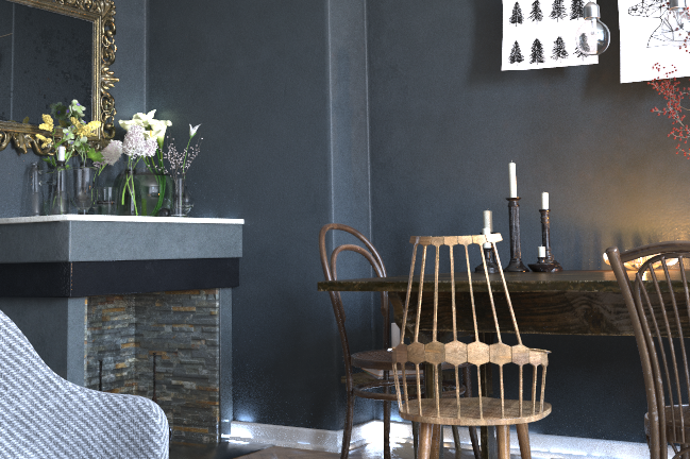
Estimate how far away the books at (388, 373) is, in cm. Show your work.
Edges: (363, 371), (420, 374)
Real span ≈ 23.4 cm
Apparent span = √((420 − 363)² + (374 − 371)²) = 57 px
Focal length ≈ 940 px
Distance = focal length × real span / apparent span = 940 × 23.4 / 57 = 385.9 cm
